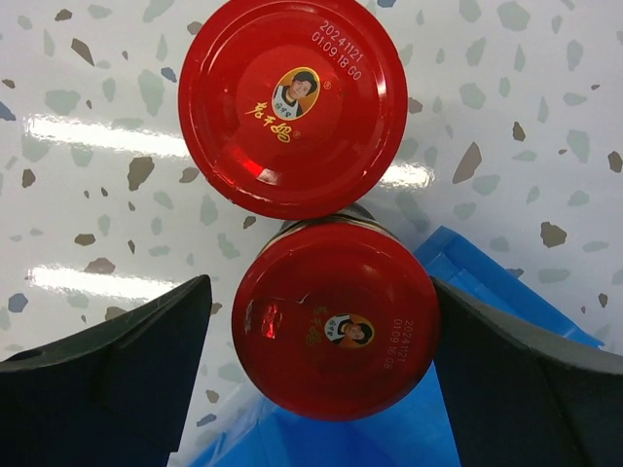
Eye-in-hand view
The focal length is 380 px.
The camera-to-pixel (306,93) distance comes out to 107 mm.
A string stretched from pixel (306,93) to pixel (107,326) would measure 81 mm.
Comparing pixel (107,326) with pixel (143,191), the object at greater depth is pixel (143,191).
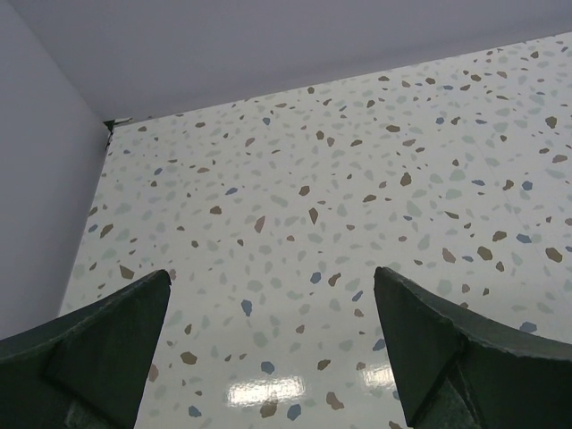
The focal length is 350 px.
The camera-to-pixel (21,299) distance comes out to 435 mm.
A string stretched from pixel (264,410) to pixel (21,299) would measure 339 mm.
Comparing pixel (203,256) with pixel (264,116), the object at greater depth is pixel (264,116).
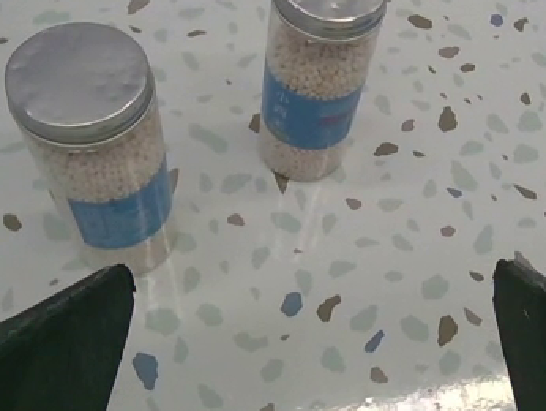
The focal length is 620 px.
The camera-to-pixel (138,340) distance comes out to 359 mm.
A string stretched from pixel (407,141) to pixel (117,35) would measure 235 mm.
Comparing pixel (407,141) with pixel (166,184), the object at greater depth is pixel (407,141).
